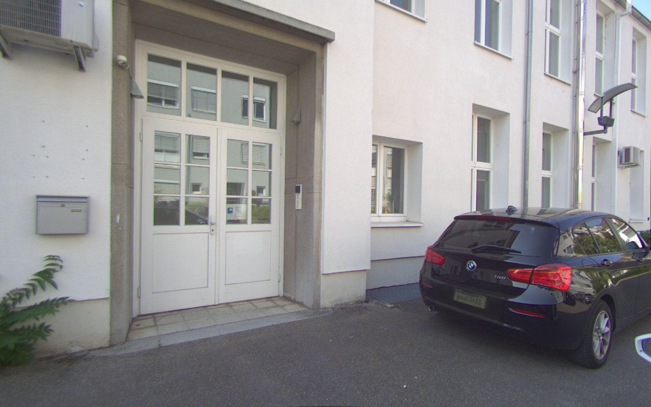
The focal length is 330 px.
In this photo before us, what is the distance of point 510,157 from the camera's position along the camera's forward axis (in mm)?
7739

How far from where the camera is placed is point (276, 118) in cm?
497

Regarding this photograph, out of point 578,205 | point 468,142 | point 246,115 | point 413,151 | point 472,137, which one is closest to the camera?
point 246,115

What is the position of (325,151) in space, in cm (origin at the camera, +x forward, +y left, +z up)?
(443, 3, 70)

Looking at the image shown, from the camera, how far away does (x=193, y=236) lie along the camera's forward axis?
4.37 meters

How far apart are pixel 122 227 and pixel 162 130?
1342 mm

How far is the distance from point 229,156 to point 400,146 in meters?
4.44

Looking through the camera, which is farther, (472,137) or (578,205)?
(578,205)

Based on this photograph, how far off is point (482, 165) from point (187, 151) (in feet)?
22.9

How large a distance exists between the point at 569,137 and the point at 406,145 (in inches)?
230

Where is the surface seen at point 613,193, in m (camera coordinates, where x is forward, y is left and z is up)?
(10.84, -9.25, 0.39)

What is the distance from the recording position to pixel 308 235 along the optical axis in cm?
444

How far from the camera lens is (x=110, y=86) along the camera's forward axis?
321cm

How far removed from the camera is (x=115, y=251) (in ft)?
10.7

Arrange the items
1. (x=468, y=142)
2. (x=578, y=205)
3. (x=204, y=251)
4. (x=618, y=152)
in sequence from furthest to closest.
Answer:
(x=618, y=152) > (x=578, y=205) > (x=468, y=142) > (x=204, y=251)

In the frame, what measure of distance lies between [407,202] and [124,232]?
15.4 feet

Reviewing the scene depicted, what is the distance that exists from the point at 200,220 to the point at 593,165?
12254 mm

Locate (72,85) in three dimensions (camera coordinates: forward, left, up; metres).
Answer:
(3.00, 2.30, 1.03)

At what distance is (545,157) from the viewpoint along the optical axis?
9.54 meters

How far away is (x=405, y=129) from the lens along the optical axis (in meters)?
5.93

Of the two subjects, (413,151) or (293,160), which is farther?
(413,151)

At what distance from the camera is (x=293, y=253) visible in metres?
4.69

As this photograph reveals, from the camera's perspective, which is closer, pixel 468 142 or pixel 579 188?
pixel 468 142
